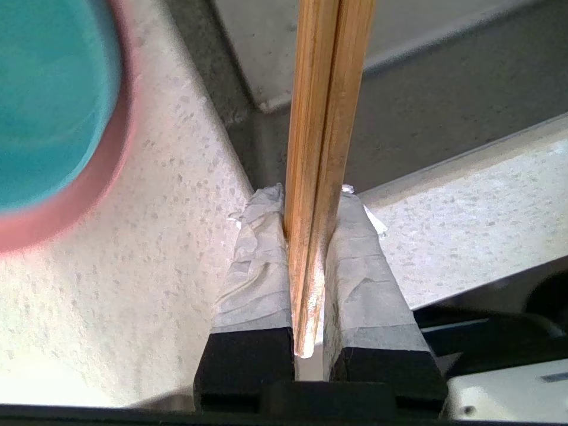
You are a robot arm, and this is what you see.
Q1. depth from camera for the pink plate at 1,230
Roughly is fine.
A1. 8 inches

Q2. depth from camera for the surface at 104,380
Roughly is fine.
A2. 11 inches

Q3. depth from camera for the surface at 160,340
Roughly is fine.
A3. 10 inches

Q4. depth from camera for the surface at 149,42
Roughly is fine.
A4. 7 inches

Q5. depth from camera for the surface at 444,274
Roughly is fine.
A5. 11 inches

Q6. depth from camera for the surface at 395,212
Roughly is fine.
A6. 10 inches

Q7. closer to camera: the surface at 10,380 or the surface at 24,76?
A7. The surface at 24,76

